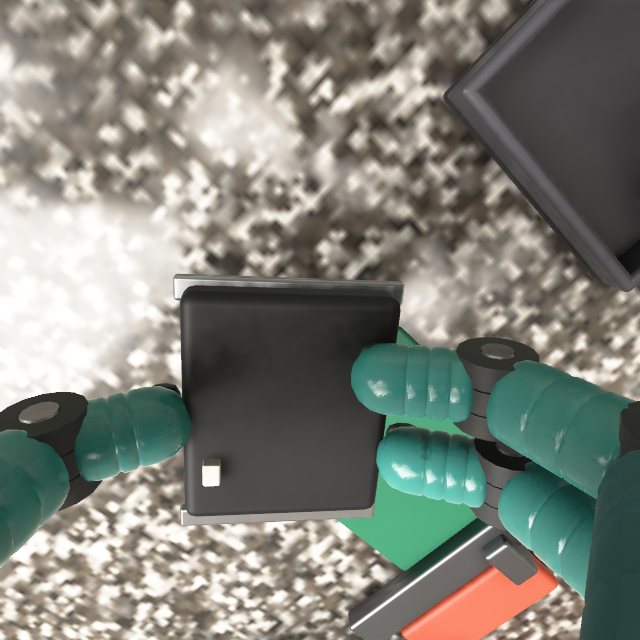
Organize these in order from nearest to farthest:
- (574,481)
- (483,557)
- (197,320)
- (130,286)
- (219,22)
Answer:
(574,481) → (197,320) → (219,22) → (130,286) → (483,557)

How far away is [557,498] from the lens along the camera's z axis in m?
0.09

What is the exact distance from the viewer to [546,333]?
0.19 metres

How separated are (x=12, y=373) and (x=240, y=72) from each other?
0.463ft

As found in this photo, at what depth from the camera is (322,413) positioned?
115 millimetres

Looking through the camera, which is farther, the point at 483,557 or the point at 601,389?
the point at 483,557

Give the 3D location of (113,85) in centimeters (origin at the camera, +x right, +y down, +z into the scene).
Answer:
(-6.6, -7.5, 15.2)

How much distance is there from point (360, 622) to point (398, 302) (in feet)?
0.62

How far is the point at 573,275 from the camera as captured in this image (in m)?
0.18

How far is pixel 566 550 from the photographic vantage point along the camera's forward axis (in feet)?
0.28

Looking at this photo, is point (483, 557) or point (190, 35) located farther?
point (483, 557)

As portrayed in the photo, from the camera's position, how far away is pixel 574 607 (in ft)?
0.79

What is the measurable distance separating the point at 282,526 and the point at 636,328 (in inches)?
6.72

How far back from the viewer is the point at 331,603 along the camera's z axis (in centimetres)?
23.5

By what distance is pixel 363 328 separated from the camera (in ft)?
0.36

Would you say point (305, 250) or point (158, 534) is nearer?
point (305, 250)

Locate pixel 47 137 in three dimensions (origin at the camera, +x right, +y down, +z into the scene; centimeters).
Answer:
(-8.9, -6.0, 15.7)

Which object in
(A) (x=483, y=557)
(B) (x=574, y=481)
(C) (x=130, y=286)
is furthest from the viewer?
(A) (x=483, y=557)

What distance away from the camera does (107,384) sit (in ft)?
0.62

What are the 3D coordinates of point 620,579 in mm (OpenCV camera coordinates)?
(31, 27, 49)

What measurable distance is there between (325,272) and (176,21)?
0.09 m

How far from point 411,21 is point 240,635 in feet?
0.91

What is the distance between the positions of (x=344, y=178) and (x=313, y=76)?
0.109 ft
